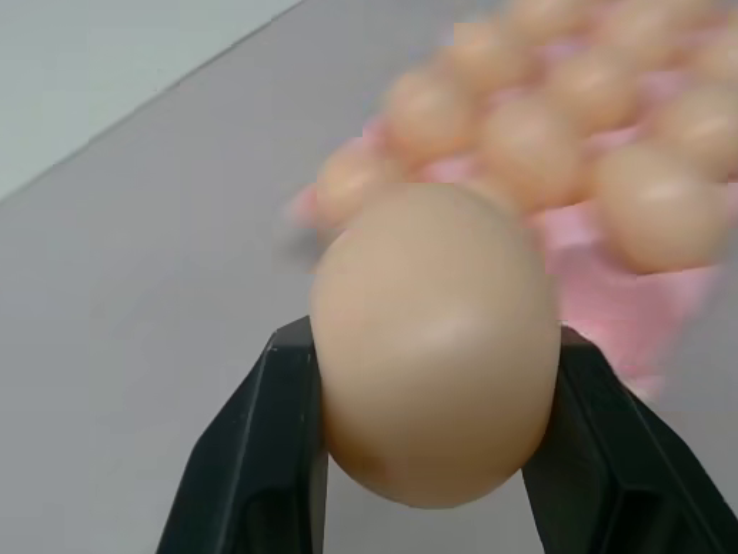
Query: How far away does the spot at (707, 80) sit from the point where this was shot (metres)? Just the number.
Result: 0.227
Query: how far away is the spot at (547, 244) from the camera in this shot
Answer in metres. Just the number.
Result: 0.189
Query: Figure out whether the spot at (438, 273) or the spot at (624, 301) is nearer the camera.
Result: spot at (438, 273)
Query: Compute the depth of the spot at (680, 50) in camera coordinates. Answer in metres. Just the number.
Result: 0.239
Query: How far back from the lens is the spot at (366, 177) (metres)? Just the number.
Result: 0.195
